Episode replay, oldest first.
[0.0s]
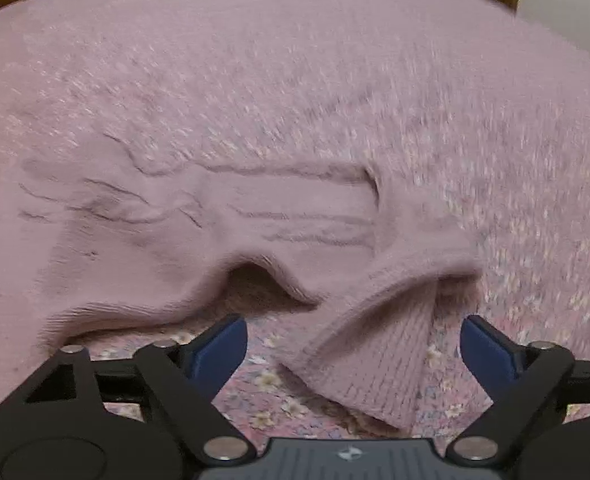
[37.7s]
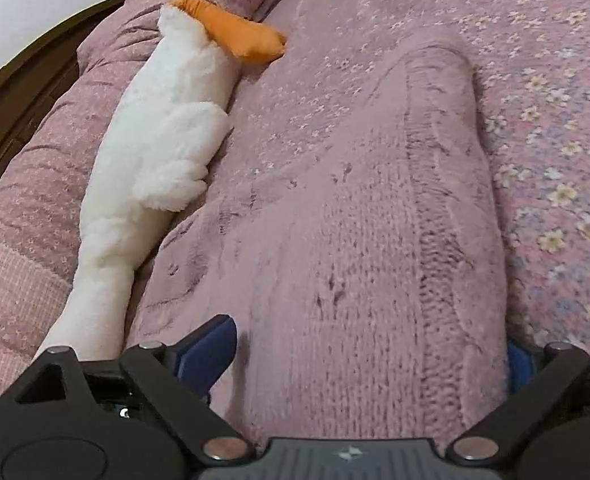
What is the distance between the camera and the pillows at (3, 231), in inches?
24.1 inches
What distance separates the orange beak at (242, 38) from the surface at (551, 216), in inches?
26.0 inches
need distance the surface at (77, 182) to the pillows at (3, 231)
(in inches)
6.7 inches
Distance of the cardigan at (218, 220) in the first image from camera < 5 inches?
No
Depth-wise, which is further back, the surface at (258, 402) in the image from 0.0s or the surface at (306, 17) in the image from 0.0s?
The surface at (306, 17) in the image from 0.0s
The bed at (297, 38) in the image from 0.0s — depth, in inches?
18.6 inches
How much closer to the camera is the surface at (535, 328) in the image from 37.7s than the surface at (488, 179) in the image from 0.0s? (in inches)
5.8 inches
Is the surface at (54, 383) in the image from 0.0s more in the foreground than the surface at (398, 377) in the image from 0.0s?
Yes
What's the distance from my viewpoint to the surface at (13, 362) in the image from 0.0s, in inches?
6.7 inches
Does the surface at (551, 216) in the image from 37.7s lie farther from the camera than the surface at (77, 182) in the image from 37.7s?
No
